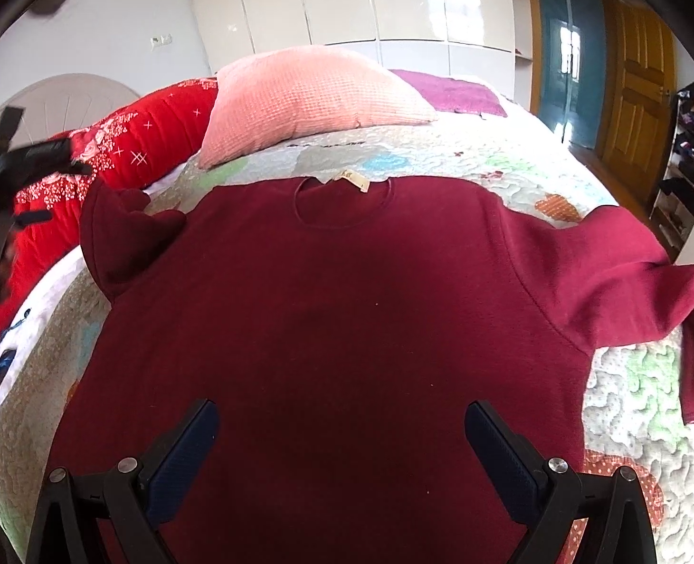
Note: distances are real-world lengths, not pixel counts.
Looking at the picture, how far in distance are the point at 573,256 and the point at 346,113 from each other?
16.60 inches

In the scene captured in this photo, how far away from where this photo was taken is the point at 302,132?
1.526 feet

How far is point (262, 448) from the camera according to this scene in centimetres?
12.5

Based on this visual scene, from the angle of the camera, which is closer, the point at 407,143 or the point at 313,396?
the point at 313,396

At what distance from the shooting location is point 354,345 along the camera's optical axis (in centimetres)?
16.4

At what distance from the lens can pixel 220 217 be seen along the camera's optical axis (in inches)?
11.38

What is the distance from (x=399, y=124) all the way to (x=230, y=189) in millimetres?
324

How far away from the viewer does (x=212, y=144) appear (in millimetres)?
418

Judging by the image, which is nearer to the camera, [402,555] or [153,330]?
[402,555]

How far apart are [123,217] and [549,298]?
1.216 ft

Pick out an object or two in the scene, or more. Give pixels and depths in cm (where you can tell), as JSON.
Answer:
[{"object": "wooden door", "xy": [639, 77]}, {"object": "dark red long-sleeved sweater", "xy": [335, 324], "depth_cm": 17.7}, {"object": "pink pillow", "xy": [306, 100], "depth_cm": 41.9}]

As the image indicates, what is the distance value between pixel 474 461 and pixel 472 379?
0.144 ft

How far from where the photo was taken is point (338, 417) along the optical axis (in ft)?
0.44

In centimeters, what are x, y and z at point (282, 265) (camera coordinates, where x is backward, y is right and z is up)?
(-22.3, -5.0, 1.3)

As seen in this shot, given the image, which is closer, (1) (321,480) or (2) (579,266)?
(1) (321,480)

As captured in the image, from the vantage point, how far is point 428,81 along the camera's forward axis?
2.214ft

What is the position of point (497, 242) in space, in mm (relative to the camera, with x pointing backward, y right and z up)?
(-207, 116, 33)

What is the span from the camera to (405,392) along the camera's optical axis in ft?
0.46
